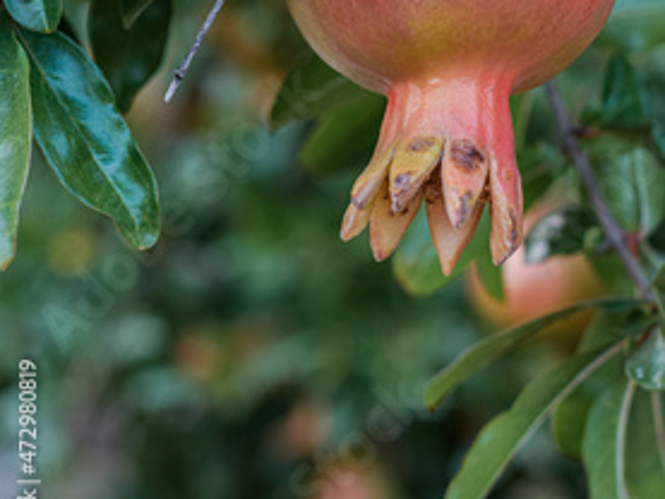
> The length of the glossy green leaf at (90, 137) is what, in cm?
4.9 cm
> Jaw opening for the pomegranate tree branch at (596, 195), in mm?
3 mm
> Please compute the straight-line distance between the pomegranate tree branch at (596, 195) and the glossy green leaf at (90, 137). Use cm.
13.5 cm
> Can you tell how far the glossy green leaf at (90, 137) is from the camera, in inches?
14.4 in
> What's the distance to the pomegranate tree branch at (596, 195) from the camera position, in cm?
44.2 cm
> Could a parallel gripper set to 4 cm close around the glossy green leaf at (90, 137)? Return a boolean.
True
